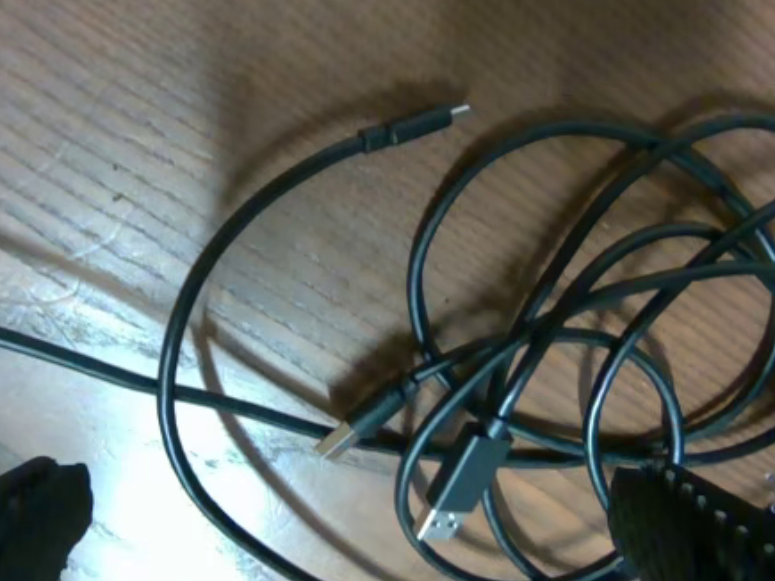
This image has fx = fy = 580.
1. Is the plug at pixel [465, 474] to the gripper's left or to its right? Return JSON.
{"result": "right"}
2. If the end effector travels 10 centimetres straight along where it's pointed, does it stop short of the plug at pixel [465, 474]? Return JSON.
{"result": false}
